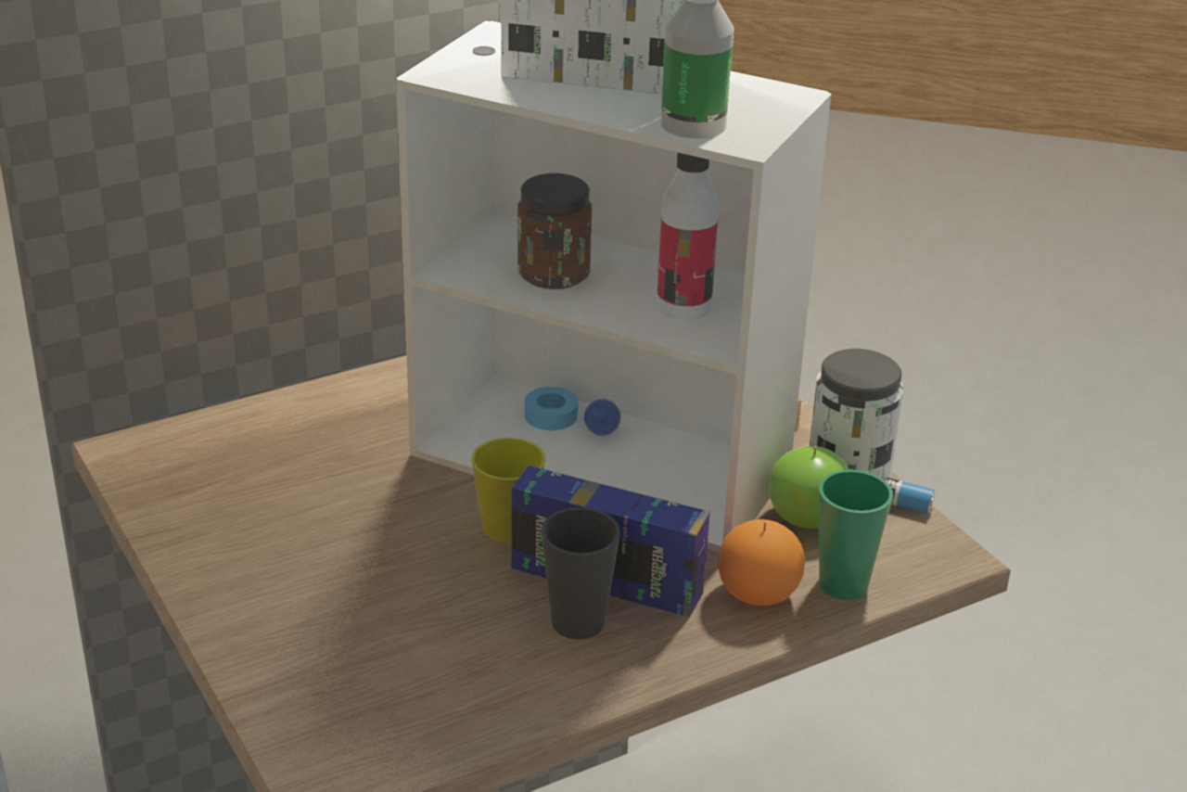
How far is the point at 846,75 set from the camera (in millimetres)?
4691

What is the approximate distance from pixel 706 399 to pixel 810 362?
71.88 inches

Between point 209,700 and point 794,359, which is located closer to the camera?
point 209,700

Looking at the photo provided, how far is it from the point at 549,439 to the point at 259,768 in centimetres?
53.7

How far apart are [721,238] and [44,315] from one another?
2.317 ft

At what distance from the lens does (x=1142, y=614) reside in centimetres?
298.9

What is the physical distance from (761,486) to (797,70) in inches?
123.09

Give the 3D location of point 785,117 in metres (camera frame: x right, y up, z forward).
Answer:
(0.172, 0.250, 1.576)

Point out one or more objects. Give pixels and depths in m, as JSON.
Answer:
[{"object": "coin", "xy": [483, 50], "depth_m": 1.684}, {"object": "cup", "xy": [500, 479], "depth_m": 1.678}]

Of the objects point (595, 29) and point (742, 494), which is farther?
point (742, 494)

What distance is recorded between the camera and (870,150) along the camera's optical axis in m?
4.54

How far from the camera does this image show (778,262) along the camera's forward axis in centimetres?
161.2

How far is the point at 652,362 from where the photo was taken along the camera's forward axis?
6.117 ft

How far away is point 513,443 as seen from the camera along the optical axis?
1.74 m

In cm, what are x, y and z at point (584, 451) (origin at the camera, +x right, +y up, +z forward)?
(-0.9, -5.8, 185.3)

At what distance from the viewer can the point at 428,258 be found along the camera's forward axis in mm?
1757

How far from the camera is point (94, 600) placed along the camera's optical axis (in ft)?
6.68

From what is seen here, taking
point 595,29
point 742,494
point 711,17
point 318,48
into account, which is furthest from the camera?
point 318,48
